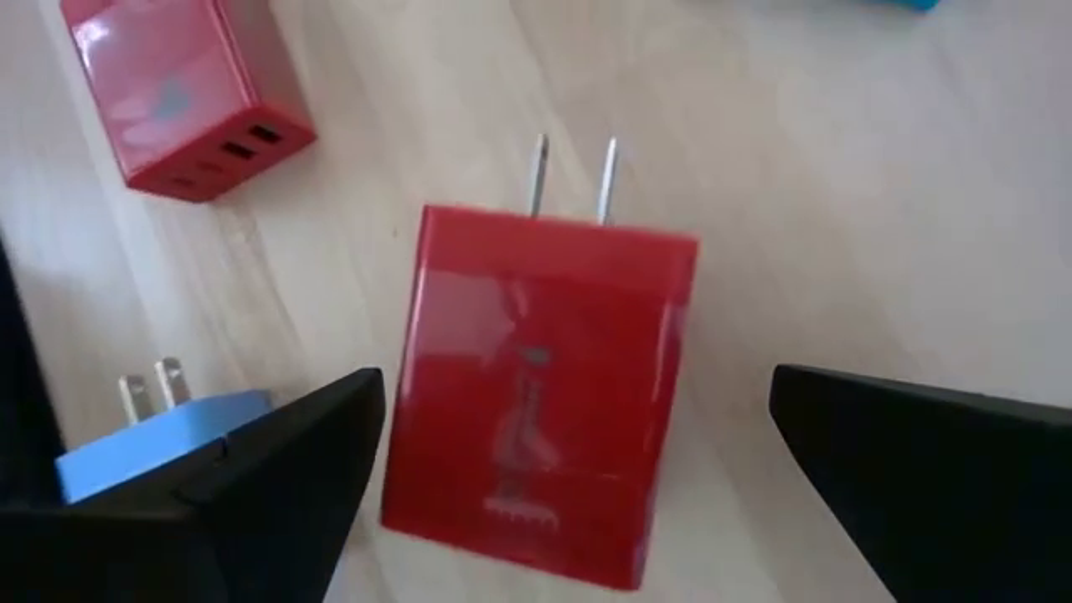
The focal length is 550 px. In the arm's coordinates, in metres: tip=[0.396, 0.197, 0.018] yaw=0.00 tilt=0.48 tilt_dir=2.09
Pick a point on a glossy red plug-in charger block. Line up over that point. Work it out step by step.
Glossy red plug-in charger block: at (545, 394)
Where the gripper would land: (587, 391)
Offset right in the picture ≈ -0.002 m
Offset up in the picture ≈ 0.002 m
Picture right, in the arm's axes = (cos(yaw), sin(yaw)) = (cos(0.00), sin(0.00)) = (1.000, 0.000)
Picture up, in the arm's axes = (-sin(yaw), cos(yaw)) = (0.000, 1.000)
Move = offset right * picture right + offset up * picture up = -0.002 * (1.000, 0.000) + 0.002 * (0.000, 1.000) = (-0.002, 0.002) m
Goal = tip + move = (0.396, 0.197) + (-0.002, 0.002) = (0.394, 0.199) m
Distance to move = sqrt((-0.002)^2 + 0.002^2) = 0.003 m
Lined up before the move (within 0.02 m)? 0.003 < 0.02, so yes
